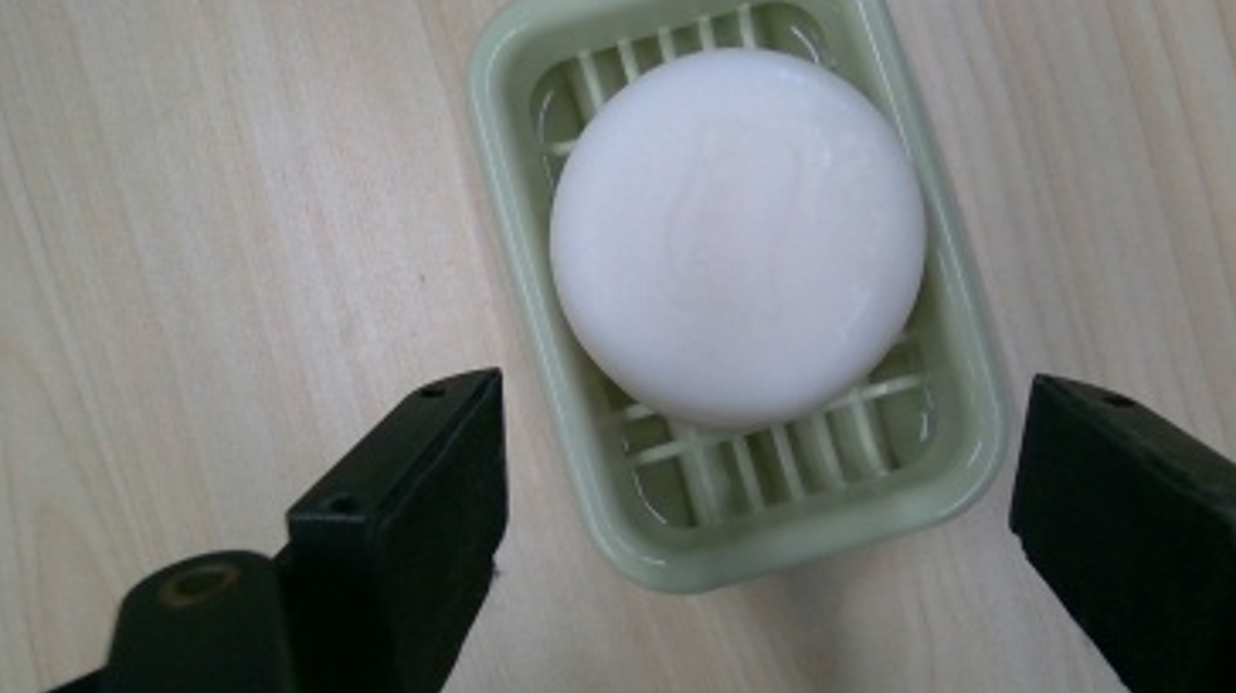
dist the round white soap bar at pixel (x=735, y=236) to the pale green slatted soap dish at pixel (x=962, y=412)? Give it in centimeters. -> 5.8
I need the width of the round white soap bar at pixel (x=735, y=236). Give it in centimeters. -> 6.3
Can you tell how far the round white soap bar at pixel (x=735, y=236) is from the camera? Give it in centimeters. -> 12.2
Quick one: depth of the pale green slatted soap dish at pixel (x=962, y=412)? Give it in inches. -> 5.6
